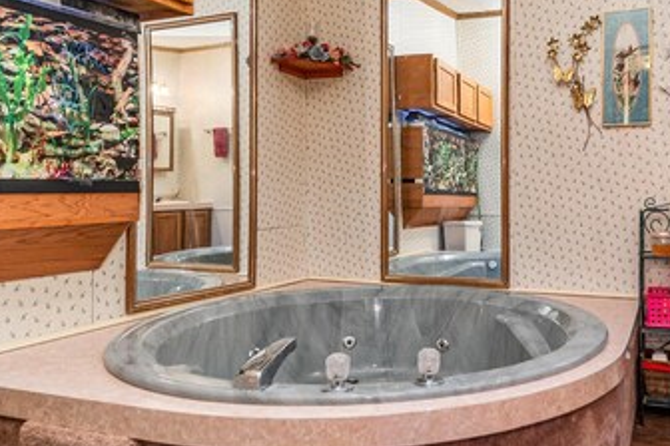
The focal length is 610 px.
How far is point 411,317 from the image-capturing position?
299 cm

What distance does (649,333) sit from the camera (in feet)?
8.98

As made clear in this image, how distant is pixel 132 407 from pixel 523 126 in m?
2.19

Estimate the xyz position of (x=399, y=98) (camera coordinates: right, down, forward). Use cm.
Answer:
(36, -68, 330)

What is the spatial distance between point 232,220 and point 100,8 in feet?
3.80

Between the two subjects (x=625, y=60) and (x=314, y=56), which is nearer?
(x=625, y=60)

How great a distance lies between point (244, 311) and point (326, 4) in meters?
1.82

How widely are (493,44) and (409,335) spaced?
1534 mm

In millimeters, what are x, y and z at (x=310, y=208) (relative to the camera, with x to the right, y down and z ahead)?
(-122, -92, 3663)

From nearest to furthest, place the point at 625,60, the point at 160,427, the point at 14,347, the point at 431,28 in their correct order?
the point at 160,427 → the point at 14,347 → the point at 625,60 → the point at 431,28

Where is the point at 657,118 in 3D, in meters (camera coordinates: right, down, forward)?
(1.52, -0.50, 2.67)

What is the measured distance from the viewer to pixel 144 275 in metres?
2.69

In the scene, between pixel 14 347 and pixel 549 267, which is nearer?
pixel 14 347

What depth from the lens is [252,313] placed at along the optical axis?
9.30 feet

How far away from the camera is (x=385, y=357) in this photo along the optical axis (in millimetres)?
2983

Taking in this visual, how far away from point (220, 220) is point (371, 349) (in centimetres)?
94

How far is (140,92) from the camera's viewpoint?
2608 millimetres

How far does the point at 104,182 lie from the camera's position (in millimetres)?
2224

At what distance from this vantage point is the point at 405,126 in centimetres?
329

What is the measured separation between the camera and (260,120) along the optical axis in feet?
10.7

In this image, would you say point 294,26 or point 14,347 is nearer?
point 14,347

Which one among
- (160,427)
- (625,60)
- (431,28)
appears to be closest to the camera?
(160,427)

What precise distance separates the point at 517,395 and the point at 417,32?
2.30 metres
